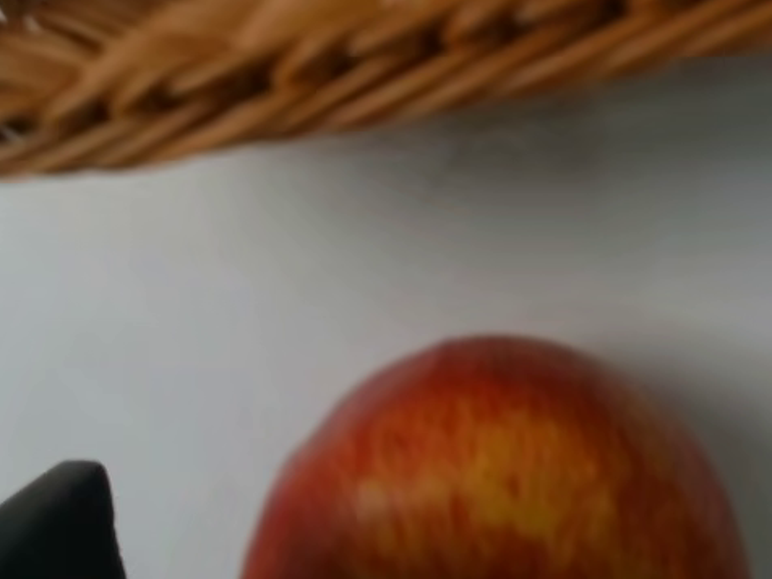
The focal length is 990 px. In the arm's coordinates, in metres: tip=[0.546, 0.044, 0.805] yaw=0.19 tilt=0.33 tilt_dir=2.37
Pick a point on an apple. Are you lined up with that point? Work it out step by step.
Apple: pixel (495, 485)
Going straight down, the gripper lands at: (493, 460)
Error right in the image ~ 0.000 m
Error up in the image ~ -0.003 m
Image right, in the arm's axes = (cos(yaw), sin(yaw)) = (cos(0.19), sin(0.19)) = (0.982, 0.189)
Image up, in the arm's axes = (-sin(yaw), cos(yaw)) = (-0.189, 0.982)
Move = error right * image right + error up * image up = 0.000 * (0.982, 0.189) + (-0.003) * (-0.189, 0.982) = (0.001, -0.003) m
Goal = tip + move = (0.546, 0.044) + (0.001, -0.003) = (0.547, 0.041) m
Distance to move = sqrt(0.001**2 + (-0.003)**2) = 0.003 m
Lined up (within 0.02 m)? 0.003 < 0.02, so yes
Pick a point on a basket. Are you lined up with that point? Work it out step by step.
Basket: pixel (133, 51)
Going straight down, the gripper lands at: (493, 460)
Error right in the image ~ -0.055 m
Error up in the image ~ 0.053 m
Image right, in the arm's axes = (cos(yaw), sin(yaw)) = (cos(0.19), sin(0.19)) = (0.982, 0.189)
Image up, in the arm's axes = (-sin(yaw), cos(yaw)) = (-0.189, 0.982)
Move = error right * image right + error up * image up = -0.055 * (0.982, 0.189) + 0.053 * (-0.189, 0.982) = (-0.064, 0.042) m
Goal = tip + move = (0.546, 0.044) + (-0.064, 0.042) = (0.482, 0.086) m
Distance to move = sqrt((-0.064)**2 + 0.042**2) = 0.077 m
Lined up (within 0.02 m)? 0.077 >= 0.02, so no
